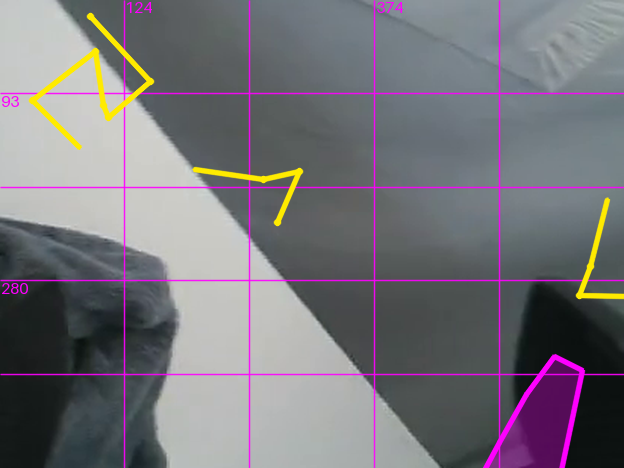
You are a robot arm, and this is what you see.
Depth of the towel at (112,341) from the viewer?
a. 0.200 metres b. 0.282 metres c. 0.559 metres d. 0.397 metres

c.

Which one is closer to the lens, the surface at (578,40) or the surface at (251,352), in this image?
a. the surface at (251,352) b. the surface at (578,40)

a.

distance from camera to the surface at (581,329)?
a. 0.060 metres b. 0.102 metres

b.

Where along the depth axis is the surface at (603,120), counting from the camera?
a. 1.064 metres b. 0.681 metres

a.

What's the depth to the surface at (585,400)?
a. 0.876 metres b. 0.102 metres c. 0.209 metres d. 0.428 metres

b.

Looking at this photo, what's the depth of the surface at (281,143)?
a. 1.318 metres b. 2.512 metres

a.

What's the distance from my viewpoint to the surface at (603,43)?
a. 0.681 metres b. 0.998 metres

b.

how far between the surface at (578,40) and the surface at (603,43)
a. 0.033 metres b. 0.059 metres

a.

